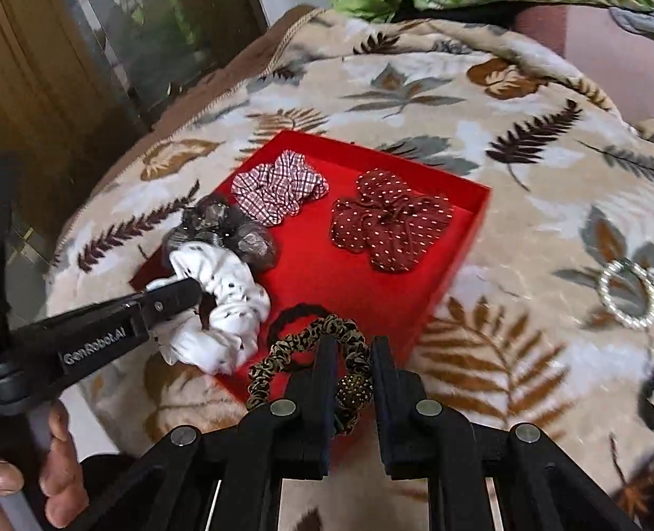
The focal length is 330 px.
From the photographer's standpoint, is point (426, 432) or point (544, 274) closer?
point (426, 432)

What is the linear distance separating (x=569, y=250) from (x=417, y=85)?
13.07 inches

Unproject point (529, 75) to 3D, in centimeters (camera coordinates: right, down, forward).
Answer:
(31.2, -29.9, 36.7)

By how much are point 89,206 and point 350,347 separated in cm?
53.9

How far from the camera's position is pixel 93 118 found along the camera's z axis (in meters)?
0.657

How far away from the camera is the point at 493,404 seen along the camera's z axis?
0.571 feet

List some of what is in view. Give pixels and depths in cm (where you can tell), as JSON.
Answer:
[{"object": "wooden cabinet", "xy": [12, 54]}, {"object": "leaf-patterned blanket", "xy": [539, 134], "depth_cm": 30.1}, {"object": "leopard-print hair tie", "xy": [301, 345]}, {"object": "pearl ring", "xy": [626, 290]}]

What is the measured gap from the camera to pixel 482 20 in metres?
0.393

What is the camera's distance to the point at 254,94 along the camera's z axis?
1.687 feet

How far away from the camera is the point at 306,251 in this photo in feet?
0.907

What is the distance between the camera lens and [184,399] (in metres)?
0.221

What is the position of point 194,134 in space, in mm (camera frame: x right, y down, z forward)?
(-223, -215, 473)

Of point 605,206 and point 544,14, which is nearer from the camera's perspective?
point 605,206

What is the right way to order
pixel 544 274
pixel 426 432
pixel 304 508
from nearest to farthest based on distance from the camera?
pixel 426 432
pixel 304 508
pixel 544 274

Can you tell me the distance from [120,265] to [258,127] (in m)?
0.265

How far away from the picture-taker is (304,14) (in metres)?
0.477

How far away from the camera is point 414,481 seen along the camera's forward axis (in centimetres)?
15.9

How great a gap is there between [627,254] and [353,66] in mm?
474
